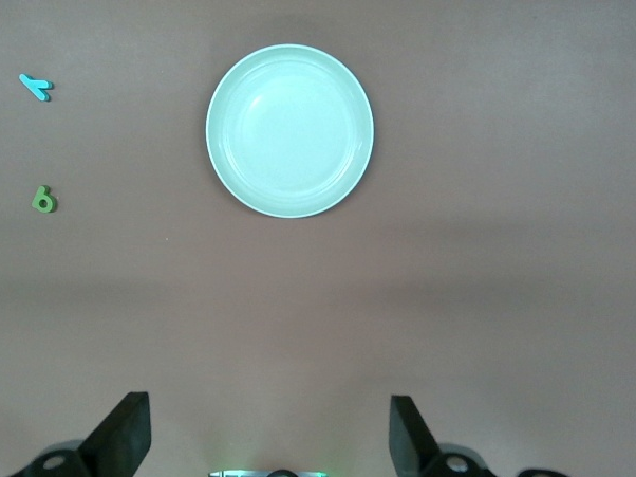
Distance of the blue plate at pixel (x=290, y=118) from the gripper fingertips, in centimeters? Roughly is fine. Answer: 40 cm
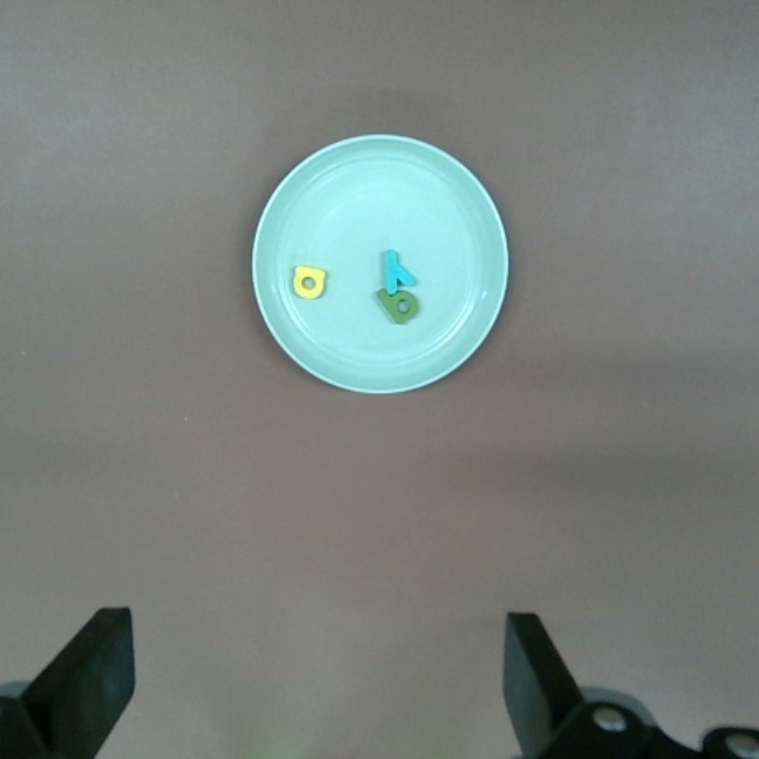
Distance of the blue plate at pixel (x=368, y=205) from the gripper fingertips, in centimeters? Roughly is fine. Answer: 39 cm
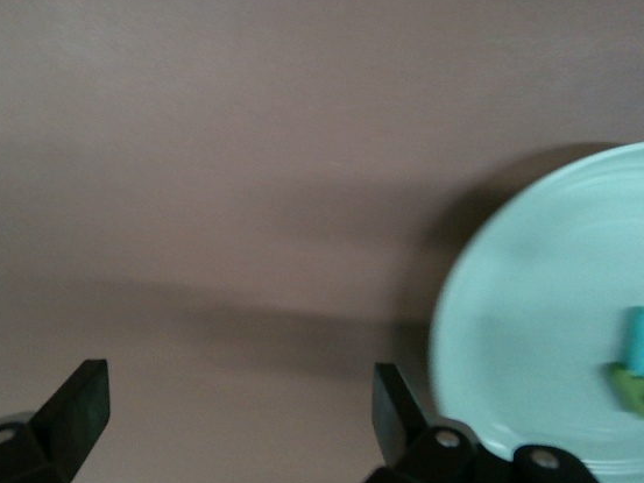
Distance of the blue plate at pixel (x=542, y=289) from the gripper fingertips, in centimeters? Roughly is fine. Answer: 16 cm
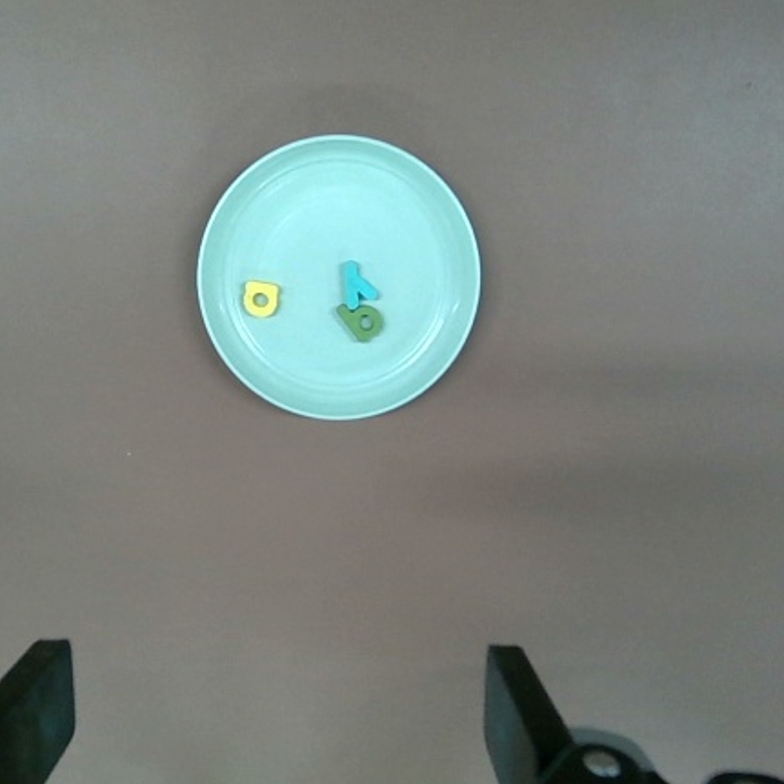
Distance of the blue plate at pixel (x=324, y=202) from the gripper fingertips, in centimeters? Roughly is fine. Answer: 39 cm
